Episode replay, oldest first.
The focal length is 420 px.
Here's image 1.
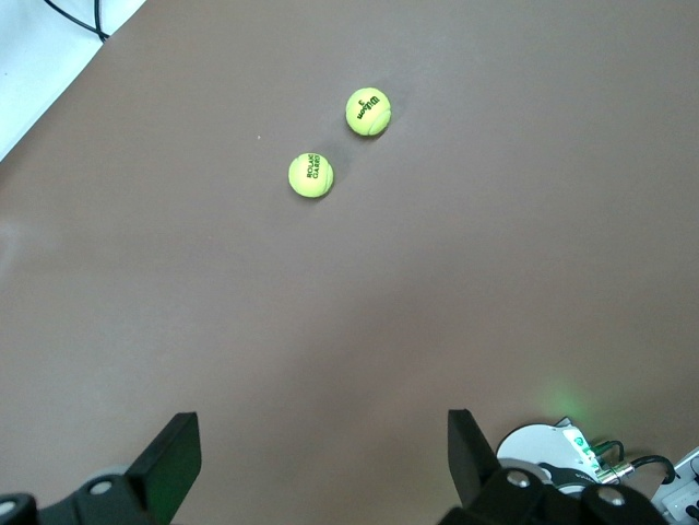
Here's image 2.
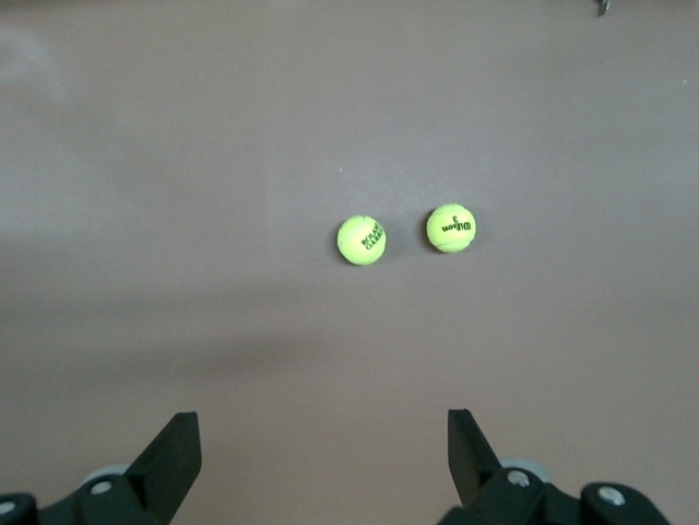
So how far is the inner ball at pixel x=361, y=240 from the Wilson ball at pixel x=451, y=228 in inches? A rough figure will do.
5 inches
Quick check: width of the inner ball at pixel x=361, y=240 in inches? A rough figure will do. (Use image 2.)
3 inches
